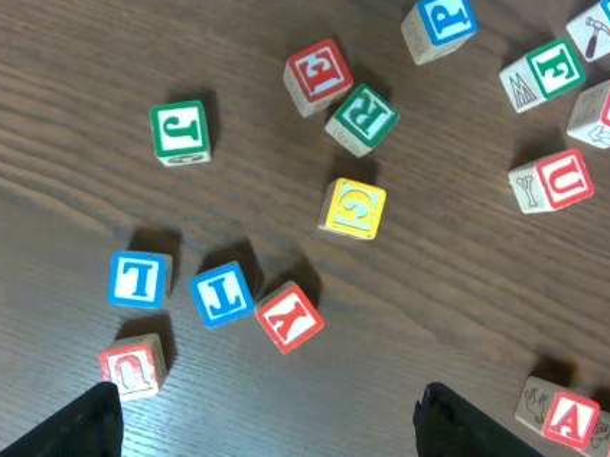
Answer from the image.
Turn the picture upside down. Is the block at (440,22) now to the left or right of the red-faced cube at (317,80)?
Answer: left
If the block at (440,22) should be pushed away from the red-faced cube at (317,80), do the fingers go on its right or left side in the camera image?
Answer: left
